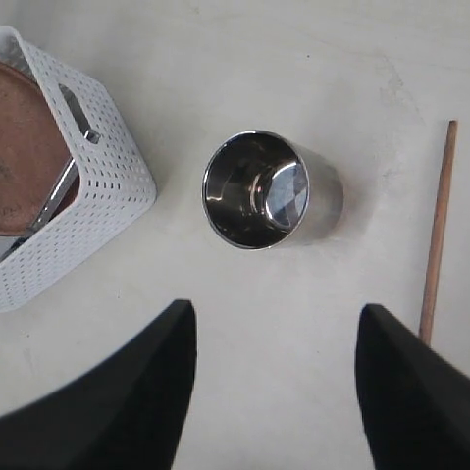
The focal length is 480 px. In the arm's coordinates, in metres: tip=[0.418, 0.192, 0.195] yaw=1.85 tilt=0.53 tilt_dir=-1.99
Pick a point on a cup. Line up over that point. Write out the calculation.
Cup: at (256, 189)
Where the gripper would land: (392, 262)
Offset right in the image ≈ -0.086 m
Offset up in the image ≈ 0.045 m
Image right, in the arm's axes = (cos(yaw), sin(yaw)) = (cos(1.85), sin(1.85)) = (-0.276, 0.961)
Image up, in the arm's axes = (-sin(yaw), cos(yaw)) = (-0.961, -0.276)
Move = offset right * image right + offset up * image up = -0.086 * (-0.276, 0.961) + 0.045 * (-0.961, -0.276) = (-0.020, -0.095) m
Target = tip + move = (0.418, 0.192) + (-0.020, -0.095) = (0.398, 0.097) m
Length of the move = sqrt((-0.020)^2 + (-0.095)^2) = 0.097 m
Lined up to begin with (within 0.02 m)? 0.097 >= 0.02, so no
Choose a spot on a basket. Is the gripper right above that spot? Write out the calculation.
Basket: at (98, 187)
Where the gripper would land: (392, 262)
Offset right in the image ≈ -0.192 m
Offset up in the image ≈ 0.045 m
Image right, in the arm's axes = (cos(yaw), sin(yaw)) = (cos(1.85), sin(1.85)) = (-0.276, 0.961)
Image up, in the arm's axes = (-sin(yaw), cos(yaw)) = (-0.961, -0.276)
Move = offset right * image right + offset up * image up = -0.192 * (-0.276, 0.961) + 0.045 * (-0.961, -0.276) = (0.010, -0.197) m
Target = tip + move = (0.418, 0.192) + (0.010, -0.197) = (0.428, -0.005) m
Length of the move = sqrt(0.010^2 + (-0.197)^2) = 0.197 m
Lined up (within 0.02 m)? 0.197 >= 0.02, so no
